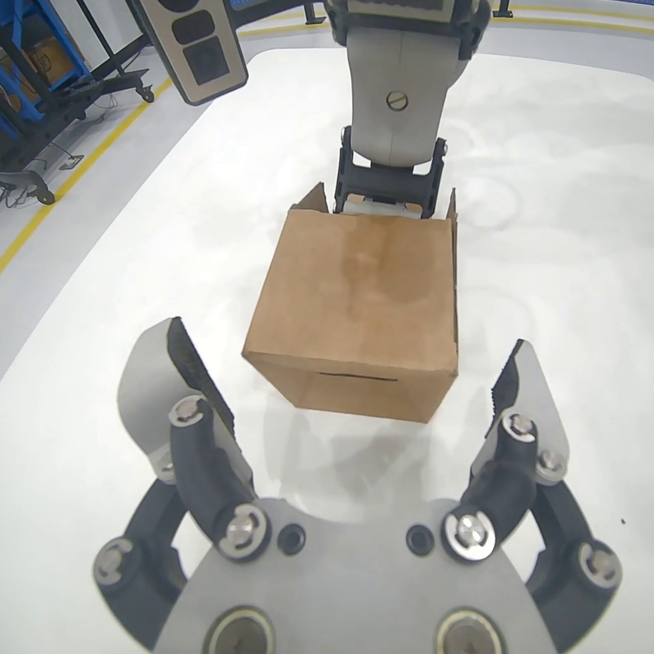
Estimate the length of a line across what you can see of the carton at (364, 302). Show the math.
Actual size ≈ 7.8 cm
Endpoints: (260, 294), (456, 310)
Apparent size = √((456 - 260)² + (310 - 294)²) = 197 px
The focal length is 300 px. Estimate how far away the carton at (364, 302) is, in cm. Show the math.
Depth = focal length × actual size / apparent size = 300 × 7.8 / 197 = 11.9 cm
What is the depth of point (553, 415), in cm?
9.0
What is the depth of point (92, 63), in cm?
204.0
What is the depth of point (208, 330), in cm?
21.3
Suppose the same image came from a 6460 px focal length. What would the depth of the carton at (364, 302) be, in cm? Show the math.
Depth = focal length × actual size / apparent size = 6460 × 7.8 / 197 = 255.8 cm
